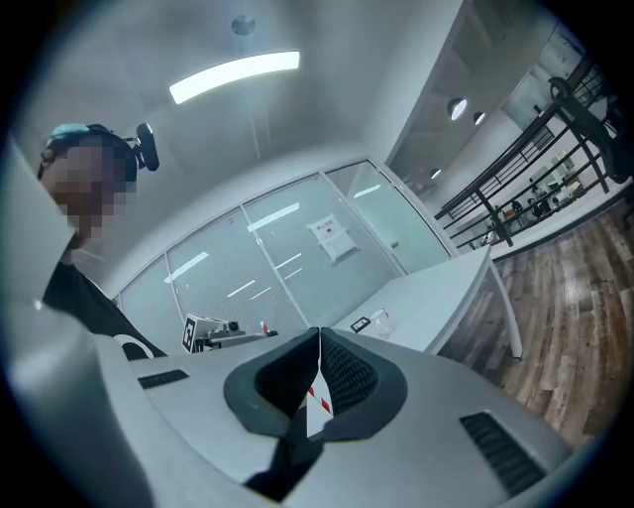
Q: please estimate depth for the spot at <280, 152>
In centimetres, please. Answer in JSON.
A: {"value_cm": 197.5}
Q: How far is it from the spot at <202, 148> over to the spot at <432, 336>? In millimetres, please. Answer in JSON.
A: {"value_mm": 2848}
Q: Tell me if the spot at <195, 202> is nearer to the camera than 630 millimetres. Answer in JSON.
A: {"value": false}
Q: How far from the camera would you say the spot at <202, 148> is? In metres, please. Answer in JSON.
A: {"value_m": 1.497}
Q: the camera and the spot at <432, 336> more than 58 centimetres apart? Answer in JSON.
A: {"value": false}
